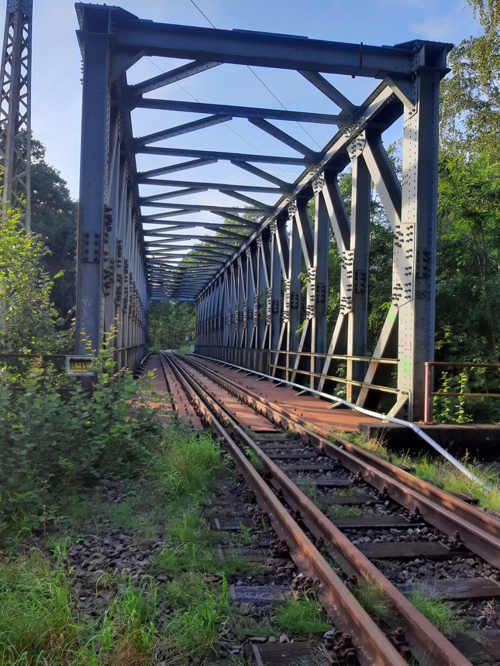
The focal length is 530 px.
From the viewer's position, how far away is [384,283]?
46.2 feet

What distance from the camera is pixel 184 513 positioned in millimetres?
4250

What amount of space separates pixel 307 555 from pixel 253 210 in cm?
1586

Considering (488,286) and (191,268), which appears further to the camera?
(191,268)

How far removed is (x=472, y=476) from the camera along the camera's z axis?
5.56 m

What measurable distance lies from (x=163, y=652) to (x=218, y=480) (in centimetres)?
303

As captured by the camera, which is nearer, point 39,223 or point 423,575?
point 423,575

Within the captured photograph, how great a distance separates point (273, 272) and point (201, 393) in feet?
20.6

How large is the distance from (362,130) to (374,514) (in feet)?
27.2

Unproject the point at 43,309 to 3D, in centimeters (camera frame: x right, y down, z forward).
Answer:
(-307, -35, 784)

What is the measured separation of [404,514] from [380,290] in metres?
10.1

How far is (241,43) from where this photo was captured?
8.90 metres

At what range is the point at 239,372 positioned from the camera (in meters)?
22.5

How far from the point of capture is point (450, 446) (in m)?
7.22

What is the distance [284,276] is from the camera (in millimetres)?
16583

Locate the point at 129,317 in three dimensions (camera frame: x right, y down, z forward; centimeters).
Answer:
(-395, -50, 1719)

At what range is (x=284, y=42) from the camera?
901 cm

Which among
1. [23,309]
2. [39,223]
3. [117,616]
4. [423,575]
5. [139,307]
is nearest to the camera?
[117,616]

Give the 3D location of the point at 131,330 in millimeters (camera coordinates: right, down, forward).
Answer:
(-4372, -104, 19415)

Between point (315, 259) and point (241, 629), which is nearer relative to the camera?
point (241, 629)

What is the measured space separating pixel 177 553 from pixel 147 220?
18989 millimetres

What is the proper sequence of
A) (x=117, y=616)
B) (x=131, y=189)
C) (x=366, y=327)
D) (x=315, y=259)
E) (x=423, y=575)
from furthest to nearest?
(x=131, y=189), (x=315, y=259), (x=366, y=327), (x=423, y=575), (x=117, y=616)

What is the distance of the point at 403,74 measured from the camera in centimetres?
899
